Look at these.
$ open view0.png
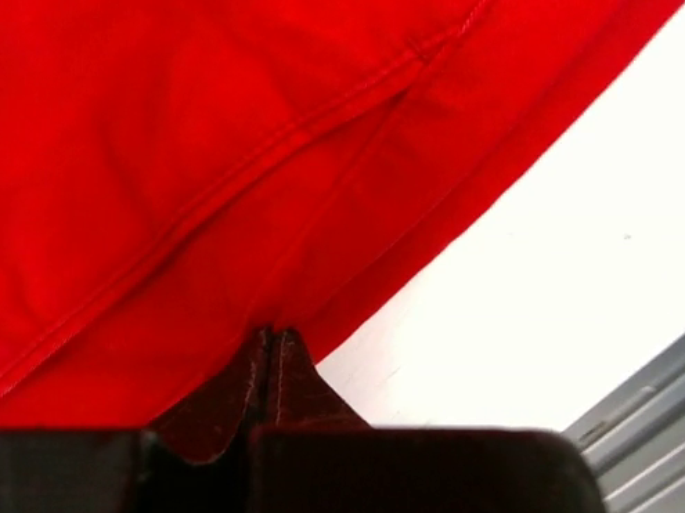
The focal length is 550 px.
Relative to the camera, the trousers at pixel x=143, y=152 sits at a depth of fourteen centimetres.
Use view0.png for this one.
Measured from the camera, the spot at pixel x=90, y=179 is fourteen centimetres away.
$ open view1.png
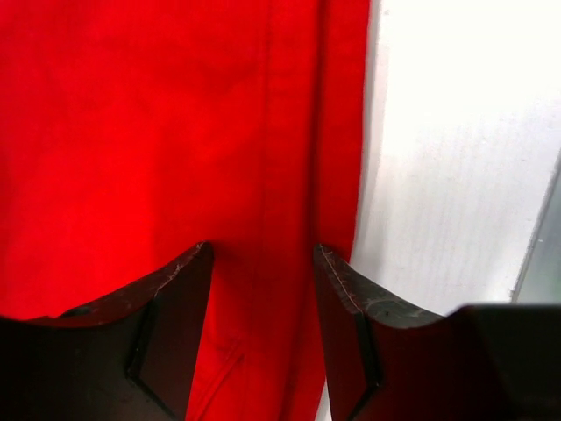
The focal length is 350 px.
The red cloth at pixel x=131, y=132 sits fifteen centimetres from the camera.
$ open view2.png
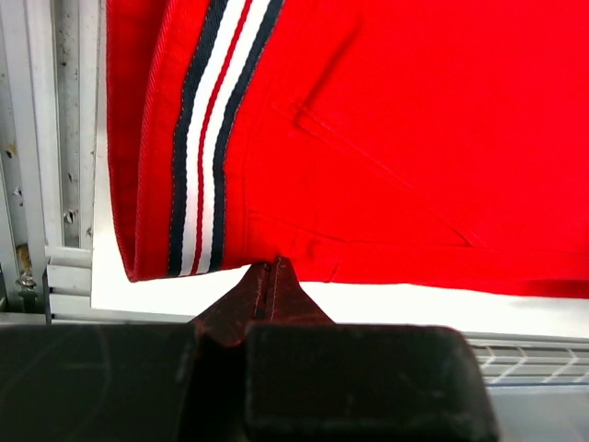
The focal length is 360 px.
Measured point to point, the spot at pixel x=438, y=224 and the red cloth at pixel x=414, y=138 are seven centimetres apart.
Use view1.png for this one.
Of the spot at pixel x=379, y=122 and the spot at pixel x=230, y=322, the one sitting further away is the spot at pixel x=230, y=322.
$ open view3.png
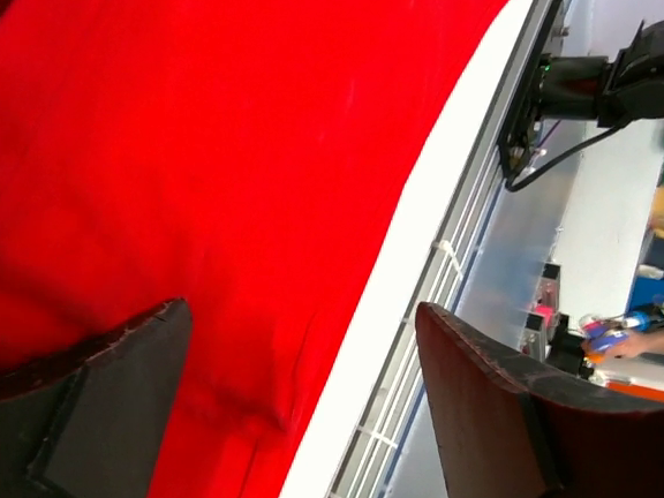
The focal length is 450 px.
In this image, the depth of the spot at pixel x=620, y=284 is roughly two hundred twenty-eight centimetres.
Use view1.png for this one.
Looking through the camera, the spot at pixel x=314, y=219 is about fifteen centimetres away.
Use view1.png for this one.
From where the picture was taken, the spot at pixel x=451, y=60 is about twelve centimetres away.
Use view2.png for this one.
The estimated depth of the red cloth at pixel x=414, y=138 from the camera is eighteen centimetres.
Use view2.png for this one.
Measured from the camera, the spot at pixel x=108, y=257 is twenty-two centimetres away.
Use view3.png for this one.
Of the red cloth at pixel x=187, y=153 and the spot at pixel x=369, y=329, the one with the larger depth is the spot at pixel x=369, y=329.
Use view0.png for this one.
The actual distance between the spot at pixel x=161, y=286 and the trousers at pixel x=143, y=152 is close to four centimetres.
